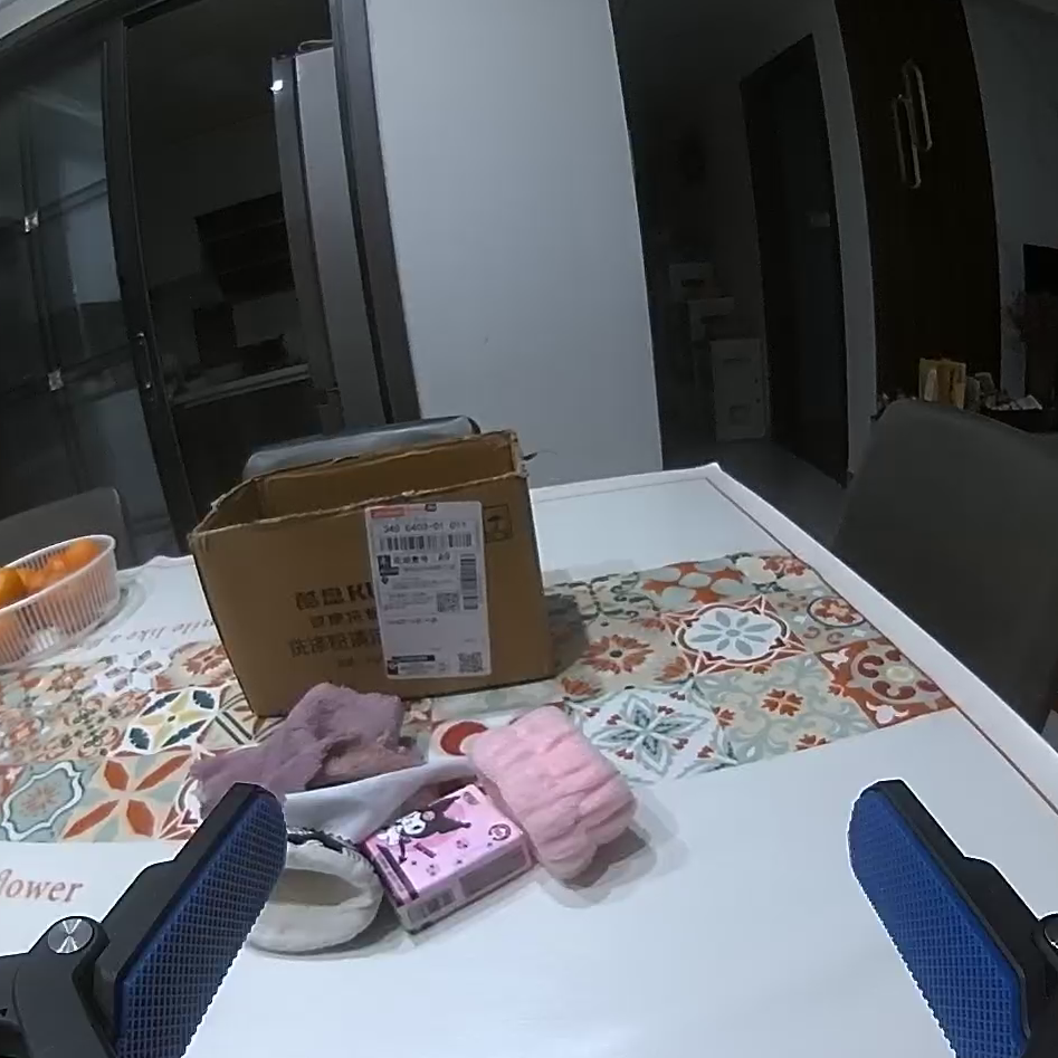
depth from camera for the ribbed pink roll @ [540, 765]
Answer in centimetres.
I'd estimate 31.6 cm.
To pick up the ribbed pink roll @ [540, 765], how wide is it across in centimetres?
About 5.0 cm across.
Which is closer: the cardboard box @ [378, 574], the fuzzy purple cloth @ [341, 735]?
The nearer one is the fuzzy purple cloth.
